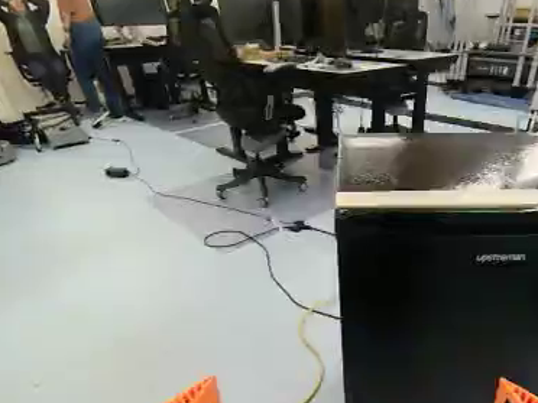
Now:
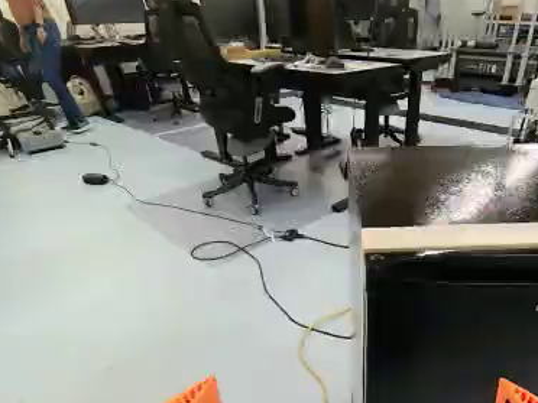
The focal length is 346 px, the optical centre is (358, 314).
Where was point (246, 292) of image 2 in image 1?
[254, 277]
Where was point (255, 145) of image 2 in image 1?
[267, 141]
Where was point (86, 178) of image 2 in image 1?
[108, 171]
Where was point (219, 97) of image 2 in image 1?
[233, 95]
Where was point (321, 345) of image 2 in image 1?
[320, 325]
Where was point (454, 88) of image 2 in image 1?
[465, 90]
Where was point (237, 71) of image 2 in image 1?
[251, 71]
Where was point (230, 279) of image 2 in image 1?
[239, 265]
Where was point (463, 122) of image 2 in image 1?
[469, 122]
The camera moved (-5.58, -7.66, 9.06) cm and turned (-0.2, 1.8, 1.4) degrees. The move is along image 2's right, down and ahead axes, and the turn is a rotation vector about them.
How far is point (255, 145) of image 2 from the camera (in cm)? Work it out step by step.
Match in image 1: (267, 141)
Lens distortion: small
With the camera's turn undone = (267, 141) rotated by (0.2, -1.8, -1.4) degrees = (251, 140)
Shift in y = 140 - 145 = -5 px, too small to triangulate
Depth by eye ≈ 201.7 cm
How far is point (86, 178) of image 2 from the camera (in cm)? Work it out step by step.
Match in image 1: (108, 171)
Lens distortion: small
With the camera's turn undone = (108, 171) rotated by (0.2, -1.8, -1.4) degrees = (87, 173)
Shift in y = 173 - 178 = -5 px, too small to triangulate
Depth by eye ≈ 269.0 cm
